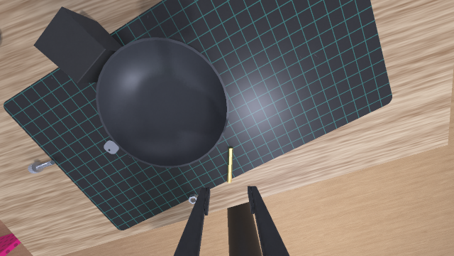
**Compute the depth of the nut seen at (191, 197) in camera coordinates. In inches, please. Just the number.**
13.0

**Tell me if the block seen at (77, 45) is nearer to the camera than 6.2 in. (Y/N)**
N

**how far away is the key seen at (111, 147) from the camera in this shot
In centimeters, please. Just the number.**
30.1

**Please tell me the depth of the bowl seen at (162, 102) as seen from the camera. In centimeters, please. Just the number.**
28.0

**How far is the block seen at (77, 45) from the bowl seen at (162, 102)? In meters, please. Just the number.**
0.120

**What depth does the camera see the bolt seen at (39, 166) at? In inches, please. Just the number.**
11.7

